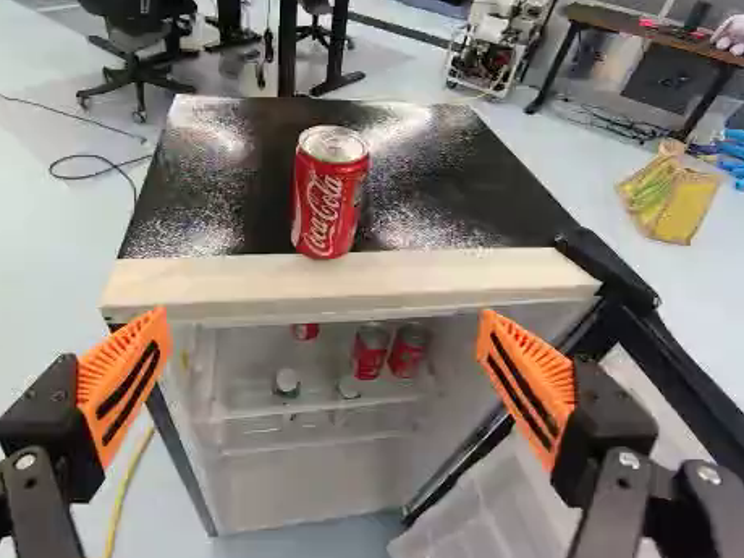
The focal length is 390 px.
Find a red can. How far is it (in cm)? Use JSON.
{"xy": [329, 191], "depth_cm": 29.6}
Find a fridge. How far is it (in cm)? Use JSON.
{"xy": [230, 178], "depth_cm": 42.6}
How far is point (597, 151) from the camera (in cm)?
240.7
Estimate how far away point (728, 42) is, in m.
2.091
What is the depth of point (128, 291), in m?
0.299
